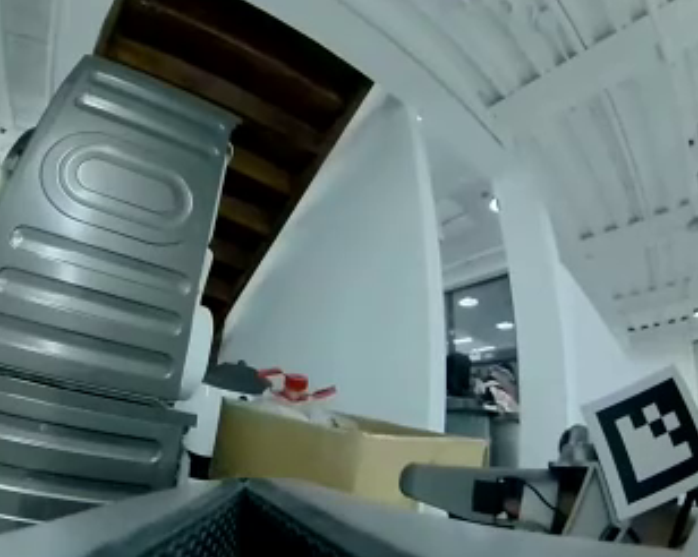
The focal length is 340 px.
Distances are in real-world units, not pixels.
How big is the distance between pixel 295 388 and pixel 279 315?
46.93 inches

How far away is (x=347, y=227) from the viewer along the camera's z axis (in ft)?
5.915

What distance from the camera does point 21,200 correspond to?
0.471m

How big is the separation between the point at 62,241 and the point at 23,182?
162 mm

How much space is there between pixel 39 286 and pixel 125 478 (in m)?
0.420

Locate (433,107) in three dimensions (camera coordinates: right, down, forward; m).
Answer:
(0.462, -0.865, 1.739)

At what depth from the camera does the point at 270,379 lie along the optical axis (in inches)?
36.07

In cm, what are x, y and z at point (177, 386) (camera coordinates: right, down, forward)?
(-34.5, 22.4, 61.7)

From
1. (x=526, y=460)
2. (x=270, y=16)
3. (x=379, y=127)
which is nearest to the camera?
(x=270, y=16)

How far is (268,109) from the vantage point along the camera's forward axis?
1.685 metres

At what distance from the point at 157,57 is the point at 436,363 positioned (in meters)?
1.772

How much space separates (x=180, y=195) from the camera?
745 mm

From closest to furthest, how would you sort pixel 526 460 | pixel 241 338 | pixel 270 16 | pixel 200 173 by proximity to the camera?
1. pixel 200 173
2. pixel 270 16
3. pixel 526 460
4. pixel 241 338

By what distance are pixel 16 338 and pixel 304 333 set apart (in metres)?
1.426

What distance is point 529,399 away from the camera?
66.89 inches

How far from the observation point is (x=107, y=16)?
103.6 cm

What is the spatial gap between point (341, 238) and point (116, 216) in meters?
1.277

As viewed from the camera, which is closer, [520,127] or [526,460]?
[526,460]

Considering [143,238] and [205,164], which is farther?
[205,164]

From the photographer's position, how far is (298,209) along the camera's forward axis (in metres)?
2.271

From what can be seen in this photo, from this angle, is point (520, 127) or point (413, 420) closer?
point (413, 420)

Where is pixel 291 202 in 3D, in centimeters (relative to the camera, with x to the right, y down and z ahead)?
(-32.4, -45.0, 198.2)

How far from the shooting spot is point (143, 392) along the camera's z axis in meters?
0.560
